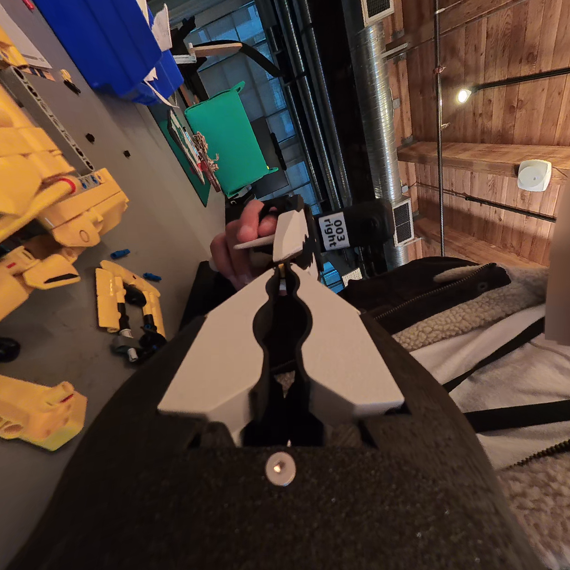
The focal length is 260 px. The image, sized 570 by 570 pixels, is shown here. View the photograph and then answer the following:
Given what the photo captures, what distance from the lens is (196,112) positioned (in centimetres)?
118.4

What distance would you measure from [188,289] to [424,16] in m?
4.374

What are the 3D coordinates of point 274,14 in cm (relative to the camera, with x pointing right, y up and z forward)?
(-19.9, 516.3, 502.6)

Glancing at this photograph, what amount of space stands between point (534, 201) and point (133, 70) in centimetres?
363.2

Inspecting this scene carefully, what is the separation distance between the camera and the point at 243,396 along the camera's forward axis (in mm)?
67

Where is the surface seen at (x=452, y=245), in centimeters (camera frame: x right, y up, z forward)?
(242.0, 55.8, 370.8)

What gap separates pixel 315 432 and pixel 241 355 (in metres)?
0.222

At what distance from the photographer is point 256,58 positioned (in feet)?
4.364

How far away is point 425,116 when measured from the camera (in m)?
3.590

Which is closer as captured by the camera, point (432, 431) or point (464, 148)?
point (432, 431)

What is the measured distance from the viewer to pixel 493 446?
0.193 metres

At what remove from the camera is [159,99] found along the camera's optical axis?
45.8cm

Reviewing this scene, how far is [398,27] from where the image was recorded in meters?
3.322

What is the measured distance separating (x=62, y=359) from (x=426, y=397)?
0.176 m

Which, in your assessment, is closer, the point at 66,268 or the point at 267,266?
the point at 66,268

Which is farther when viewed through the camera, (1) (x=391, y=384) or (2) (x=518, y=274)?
(2) (x=518, y=274)

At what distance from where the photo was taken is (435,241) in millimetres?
3972

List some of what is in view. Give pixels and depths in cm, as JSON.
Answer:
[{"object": "yellow-and-black sub-assembly", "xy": [127, 302], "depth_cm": 21.2}, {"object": "blue bin", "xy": [107, 36], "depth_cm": 30.8}, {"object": "yellow panel", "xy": [31, 411], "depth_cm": 10.7}]
